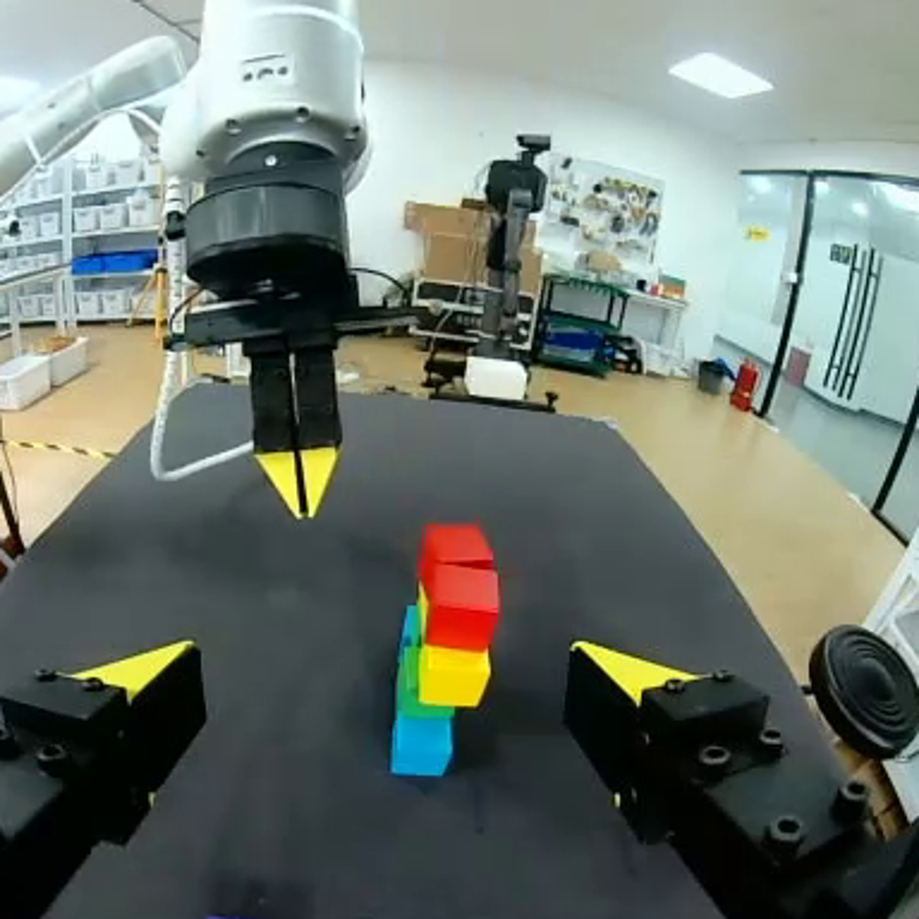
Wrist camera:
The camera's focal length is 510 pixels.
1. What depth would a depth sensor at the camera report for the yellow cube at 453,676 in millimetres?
approximately 225 mm
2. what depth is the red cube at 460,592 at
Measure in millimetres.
approximately 227 mm
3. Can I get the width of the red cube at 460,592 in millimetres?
approximately 32 mm
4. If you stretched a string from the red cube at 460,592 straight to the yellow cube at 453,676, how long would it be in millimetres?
approximately 42 mm
